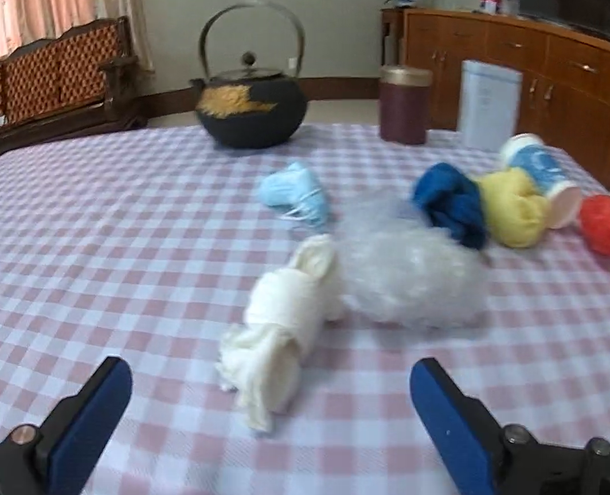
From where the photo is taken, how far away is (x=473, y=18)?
4.141 feet

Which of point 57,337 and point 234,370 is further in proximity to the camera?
point 57,337

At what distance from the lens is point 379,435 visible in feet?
0.466

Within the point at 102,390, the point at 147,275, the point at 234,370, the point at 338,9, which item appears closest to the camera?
the point at 102,390

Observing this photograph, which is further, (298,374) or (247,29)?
(247,29)

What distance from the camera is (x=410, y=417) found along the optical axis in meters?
0.149

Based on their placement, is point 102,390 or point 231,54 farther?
point 231,54

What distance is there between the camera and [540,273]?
23.4cm

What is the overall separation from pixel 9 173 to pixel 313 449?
2.047 feet

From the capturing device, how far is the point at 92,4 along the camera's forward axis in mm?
1672

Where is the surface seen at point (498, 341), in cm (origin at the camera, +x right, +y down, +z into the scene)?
(11.9, 5.5, 18.4)

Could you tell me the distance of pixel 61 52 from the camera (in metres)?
1.695

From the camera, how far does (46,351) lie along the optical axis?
0.169m

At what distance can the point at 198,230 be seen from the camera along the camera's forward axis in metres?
0.280

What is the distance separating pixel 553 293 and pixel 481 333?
0.087 meters

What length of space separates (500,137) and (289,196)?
35.5 centimetres

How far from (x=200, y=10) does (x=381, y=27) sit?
133.3 cm

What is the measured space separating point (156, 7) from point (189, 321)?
2577 millimetres

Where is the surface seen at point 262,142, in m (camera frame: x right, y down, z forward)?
(-0.050, -0.130, 0.419)

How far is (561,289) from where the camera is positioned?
0.219 metres

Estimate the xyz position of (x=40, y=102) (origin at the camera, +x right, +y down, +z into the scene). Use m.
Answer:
(-1.807, -1.059, 1.780)

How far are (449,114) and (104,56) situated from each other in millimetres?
2164

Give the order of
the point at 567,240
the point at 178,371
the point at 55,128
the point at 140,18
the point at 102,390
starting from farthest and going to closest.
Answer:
the point at 140,18
the point at 55,128
the point at 567,240
the point at 178,371
the point at 102,390
